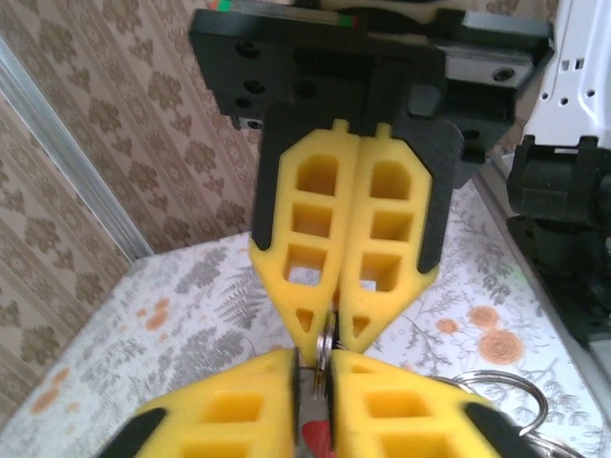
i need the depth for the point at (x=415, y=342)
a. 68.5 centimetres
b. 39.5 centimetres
b. 39.5 centimetres

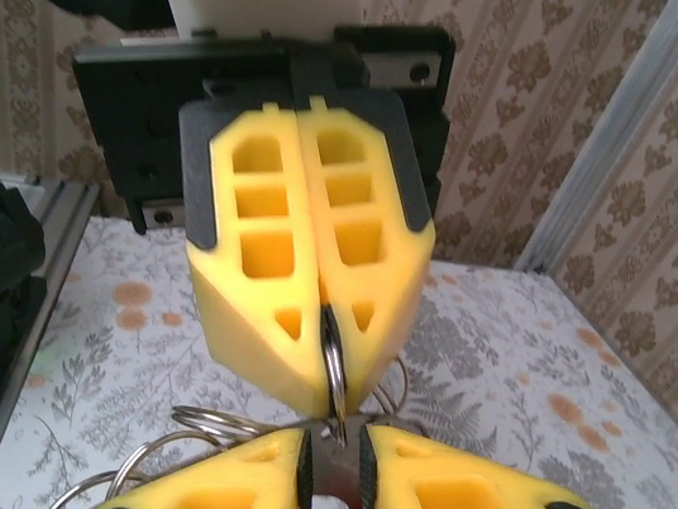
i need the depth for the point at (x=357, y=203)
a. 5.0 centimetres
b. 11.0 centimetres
b. 11.0 centimetres

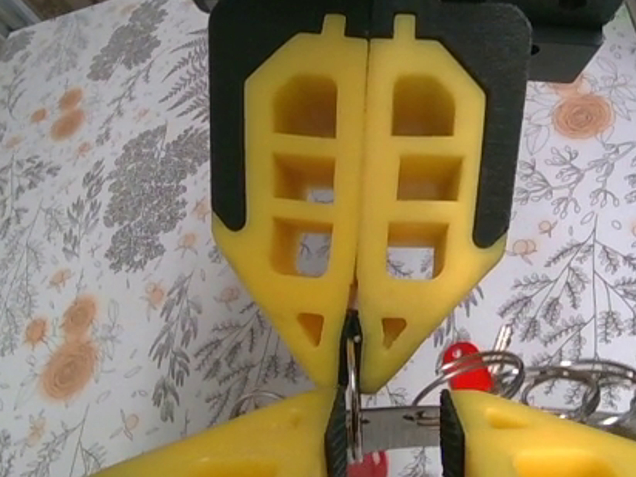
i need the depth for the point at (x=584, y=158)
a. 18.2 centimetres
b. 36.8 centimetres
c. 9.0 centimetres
b. 36.8 centimetres

